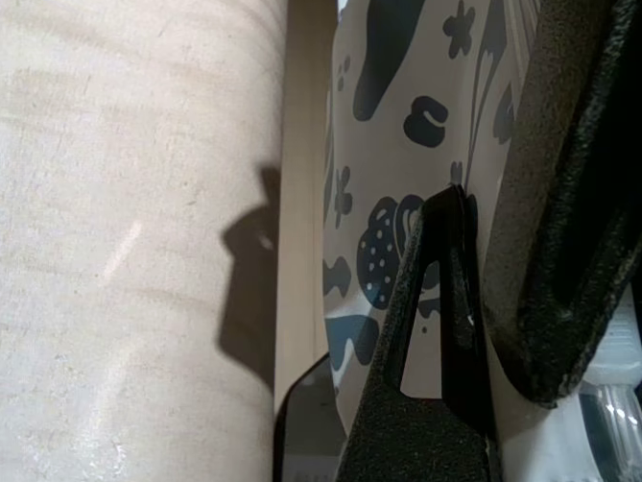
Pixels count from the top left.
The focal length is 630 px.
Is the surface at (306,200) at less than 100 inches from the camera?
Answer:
Yes.
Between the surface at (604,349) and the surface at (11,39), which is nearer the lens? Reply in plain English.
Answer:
That would be the surface at (604,349).
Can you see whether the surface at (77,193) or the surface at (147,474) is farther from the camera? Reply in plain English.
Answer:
That would be the surface at (77,193).
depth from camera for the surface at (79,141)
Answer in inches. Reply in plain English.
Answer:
About 8.2 inches from the camera.
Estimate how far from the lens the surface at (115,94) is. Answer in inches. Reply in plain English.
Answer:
I'd say 8.7 inches.
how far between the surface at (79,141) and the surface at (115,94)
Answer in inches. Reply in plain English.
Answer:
0.9 inches or so.
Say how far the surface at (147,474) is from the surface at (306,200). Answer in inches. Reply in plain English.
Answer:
Just about 38.2 inches.
